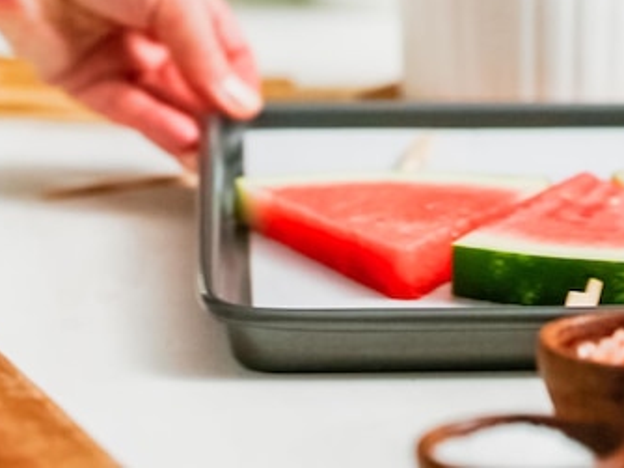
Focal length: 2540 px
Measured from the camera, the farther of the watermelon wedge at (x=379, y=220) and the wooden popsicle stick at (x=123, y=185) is the wooden popsicle stick.
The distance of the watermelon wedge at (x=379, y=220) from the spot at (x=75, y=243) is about 0.151 meters.
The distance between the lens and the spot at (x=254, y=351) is 0.959 meters.
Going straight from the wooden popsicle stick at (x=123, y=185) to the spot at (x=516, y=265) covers 0.280 meters.
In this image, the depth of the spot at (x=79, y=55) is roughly 1.259 meters.
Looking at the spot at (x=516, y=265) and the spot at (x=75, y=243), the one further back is the spot at (x=75, y=243).
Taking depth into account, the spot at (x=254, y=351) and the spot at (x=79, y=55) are 0.331 meters apart.
